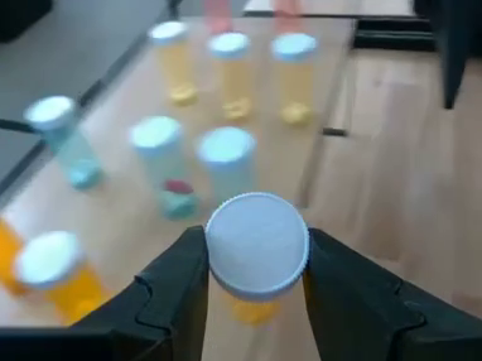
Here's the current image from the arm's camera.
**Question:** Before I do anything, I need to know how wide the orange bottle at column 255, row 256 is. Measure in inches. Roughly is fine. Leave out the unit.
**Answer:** 1

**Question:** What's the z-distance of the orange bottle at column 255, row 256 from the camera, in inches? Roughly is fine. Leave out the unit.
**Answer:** 4

